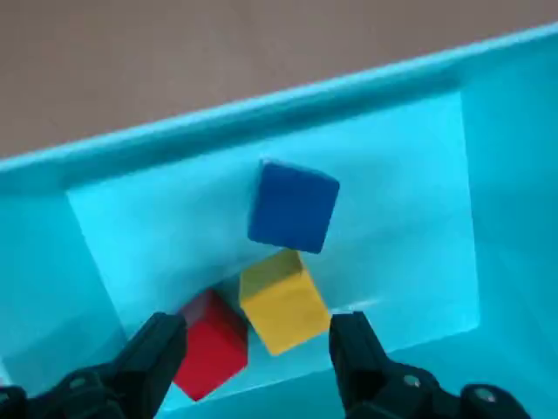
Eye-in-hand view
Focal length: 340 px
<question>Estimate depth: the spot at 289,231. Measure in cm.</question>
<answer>Around 21.2 cm.</answer>
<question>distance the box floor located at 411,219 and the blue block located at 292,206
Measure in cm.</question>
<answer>Around 11.5 cm.</answer>
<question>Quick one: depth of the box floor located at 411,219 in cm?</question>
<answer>Around 27.0 cm.</answer>
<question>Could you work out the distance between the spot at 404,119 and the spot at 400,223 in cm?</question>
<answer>Around 8.1 cm.</answer>
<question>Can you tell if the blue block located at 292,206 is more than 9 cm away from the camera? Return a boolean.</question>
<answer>True</answer>
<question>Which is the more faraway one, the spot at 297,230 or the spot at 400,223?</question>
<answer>The spot at 400,223.</answer>
